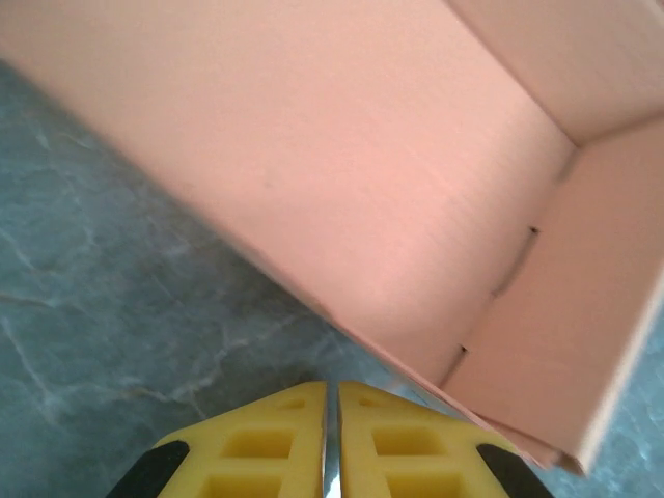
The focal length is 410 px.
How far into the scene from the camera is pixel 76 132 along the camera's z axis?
9.0 centimetres

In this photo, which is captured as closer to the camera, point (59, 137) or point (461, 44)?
point (59, 137)

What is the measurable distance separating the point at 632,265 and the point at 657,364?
0.255 ft

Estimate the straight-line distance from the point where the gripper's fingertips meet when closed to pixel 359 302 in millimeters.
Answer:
25

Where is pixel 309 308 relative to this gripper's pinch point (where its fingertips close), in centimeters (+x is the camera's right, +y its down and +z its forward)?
(-0.5, -2.0, 0.8)

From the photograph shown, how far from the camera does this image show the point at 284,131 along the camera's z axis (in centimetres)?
10.3

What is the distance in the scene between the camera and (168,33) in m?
0.10

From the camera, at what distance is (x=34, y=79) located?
0.09 metres

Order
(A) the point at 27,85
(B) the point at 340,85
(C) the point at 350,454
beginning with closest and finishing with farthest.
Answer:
(C) the point at 350,454 < (A) the point at 27,85 < (B) the point at 340,85

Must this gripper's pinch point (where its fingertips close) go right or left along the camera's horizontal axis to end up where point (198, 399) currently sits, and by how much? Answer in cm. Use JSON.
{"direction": "left", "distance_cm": 3.0}

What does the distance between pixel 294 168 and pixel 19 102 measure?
0.06m

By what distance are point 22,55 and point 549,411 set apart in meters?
0.13

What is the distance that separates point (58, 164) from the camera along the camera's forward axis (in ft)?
0.29

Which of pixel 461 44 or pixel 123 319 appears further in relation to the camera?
pixel 461 44

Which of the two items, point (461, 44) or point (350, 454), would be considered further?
point (461, 44)

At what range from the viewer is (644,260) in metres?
0.09

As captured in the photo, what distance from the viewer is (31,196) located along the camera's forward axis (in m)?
0.09

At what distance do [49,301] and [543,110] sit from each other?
0.482ft

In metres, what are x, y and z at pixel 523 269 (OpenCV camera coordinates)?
(0.056, 0.006, 0.117)

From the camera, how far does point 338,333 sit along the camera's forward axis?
0.343 feet

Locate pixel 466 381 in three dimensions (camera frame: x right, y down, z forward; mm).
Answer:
(35, 33, 103)

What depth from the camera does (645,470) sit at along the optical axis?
13.4cm

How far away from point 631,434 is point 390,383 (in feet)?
0.30

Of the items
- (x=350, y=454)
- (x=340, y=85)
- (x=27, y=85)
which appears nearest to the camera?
(x=350, y=454)

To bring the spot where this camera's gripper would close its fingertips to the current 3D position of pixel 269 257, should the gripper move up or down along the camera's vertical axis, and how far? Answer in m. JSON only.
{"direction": "up", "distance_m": 0.033}

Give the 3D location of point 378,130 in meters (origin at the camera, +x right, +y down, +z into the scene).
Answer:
(0.014, -0.033, 0.112)

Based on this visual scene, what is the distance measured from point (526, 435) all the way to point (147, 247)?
9.0 centimetres
